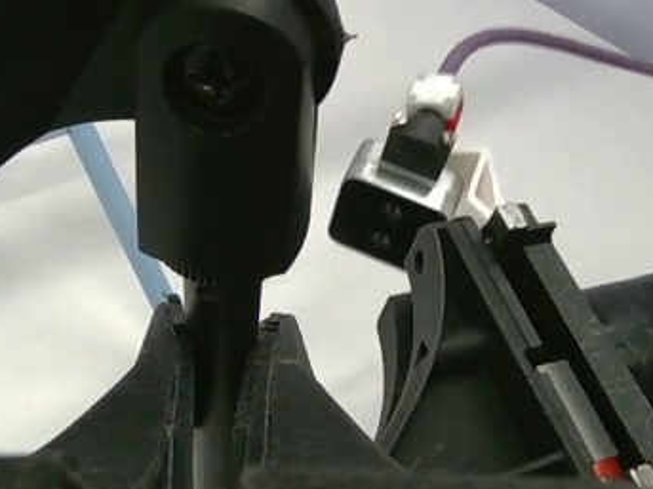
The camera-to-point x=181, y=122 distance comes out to 0.08 m.
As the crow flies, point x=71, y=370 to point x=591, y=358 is 0.28 m.
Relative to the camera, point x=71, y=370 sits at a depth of 0.39 m.
